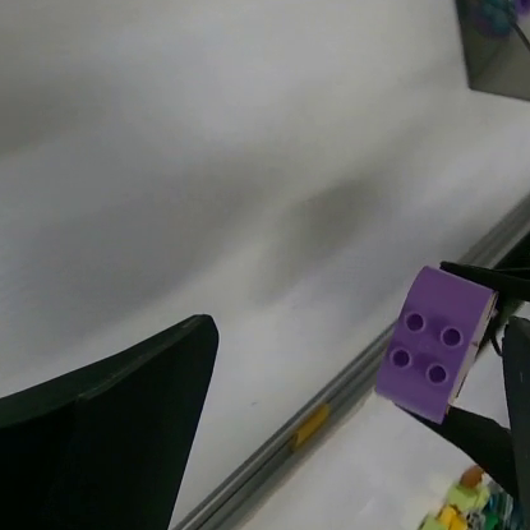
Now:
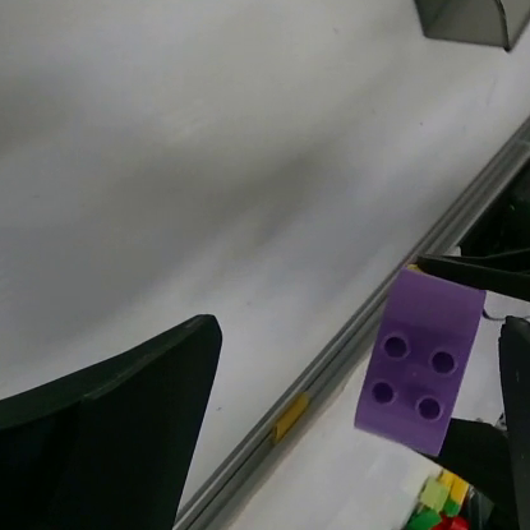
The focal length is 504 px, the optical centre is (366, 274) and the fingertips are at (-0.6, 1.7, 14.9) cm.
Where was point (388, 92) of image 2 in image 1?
[432, 133]
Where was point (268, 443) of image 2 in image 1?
[287, 450]
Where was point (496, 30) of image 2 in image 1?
out of view
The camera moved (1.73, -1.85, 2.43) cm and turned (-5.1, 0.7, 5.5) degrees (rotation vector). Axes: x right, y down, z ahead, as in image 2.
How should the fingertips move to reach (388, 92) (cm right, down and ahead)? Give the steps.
Match in image 1: (432, 133)
Lens distortion: small
With the camera's turn undone = (432, 133) rotated by (5.1, -0.7, -5.5) degrees = (411, 78)
Shift in x = 411 - 388 = 23 px
Pixels from centre = 411 - 366 = 45 px
Depth = (focal length * move right - pixels from centre * move ahead) / shift = (504 * 1.73 - 45 * 2.43) / 23 = (871.92 - 109.35) / 23 = 762.57 / 23 = 33.2 cm
Right of the camera = (x - centre x) * depth / focal length = (388 - 366) * 33.2 / 504 = 1.4 cm
Down from the camera = (y - centre y) * depth / focal length = (92 - 274) * 33.2 / 504 = -12.0 cm
From the fingertips = (right, down, depth) - fingertips = (1.4, -12.0, 33.2) - (-0.6, 1.7, 14.9) = (2.0, -13.7, 18.3) cm
Between the fingers? no
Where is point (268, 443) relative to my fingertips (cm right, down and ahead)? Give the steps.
Match in image 1: (287, 450)
Lens distortion: small
With the camera's turn undone = (287, 450) rotated by (5.1, -0.7, -5.5) degrees = (298, 408)
Shift in y = 408 - 443 = -35 px
Pixels from centre = 408 - 274 = 134 px
Depth = (focal length * move down - pixels from centre * move ahead) / shift = (504 * (-1.85) - 134 * 2.43) / (-35) = (-932.4 - 325.62) / (-35) = -1258.02 / (-35) = 35.9 cm
Right of the camera = (x - centre x) * depth / focal length = (268 - 366) * 35.9 / 504 = -7.0 cm
Down from the camera = (y - centre y) * depth / focal length = (443 - 274) * 35.9 / 504 = 12.0 cm
From the fingertips = (right, down, depth) - fingertips = (-7.0, 12.0, 35.9) - (-0.6, 1.7, 14.9) = (-6.4, 10.3, 21.0) cm
Between the fingers? no
